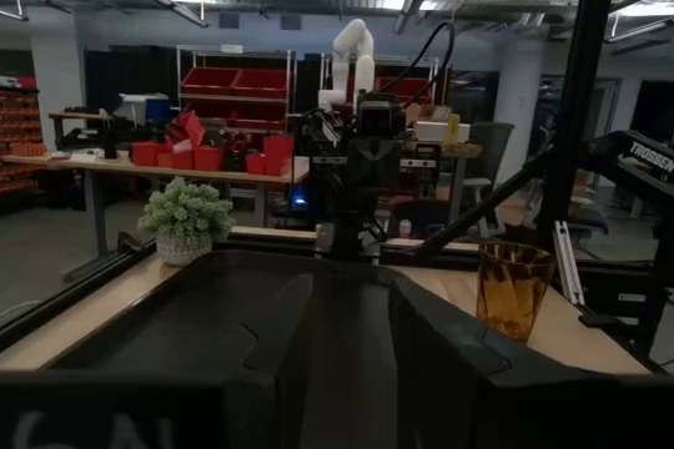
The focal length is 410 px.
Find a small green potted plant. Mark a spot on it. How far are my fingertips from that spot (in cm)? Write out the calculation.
Where the fingertips would meet: at (358, 298), depth ≈ 11.0 cm
Small green potted plant: at (186, 213), depth ≈ 68.0 cm
Forward = object depth - fingertip depth = 68.0 - 11.0 = 57.0 cm
Right of the fingertips ≈ -23.7 cm
Down from the fingertips ≈ -4.3 cm
Straight-line distance = √(forward² + right² + down²) = √(57.0² + (-23.7)² + (-4.3)²) = 61.9 cm
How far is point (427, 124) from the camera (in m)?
2.334
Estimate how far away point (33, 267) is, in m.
2.897
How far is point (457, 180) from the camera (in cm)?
235.2
